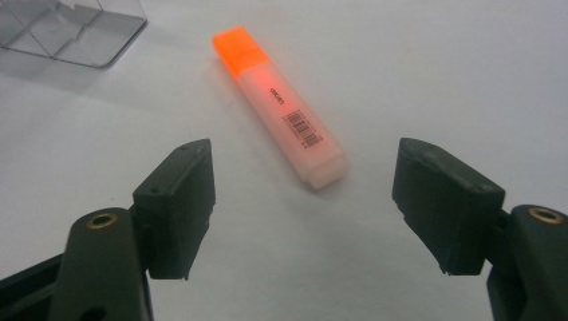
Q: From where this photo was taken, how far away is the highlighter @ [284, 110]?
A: approx. 15.2 cm
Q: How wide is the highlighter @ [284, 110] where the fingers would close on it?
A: approx. 2.3 cm
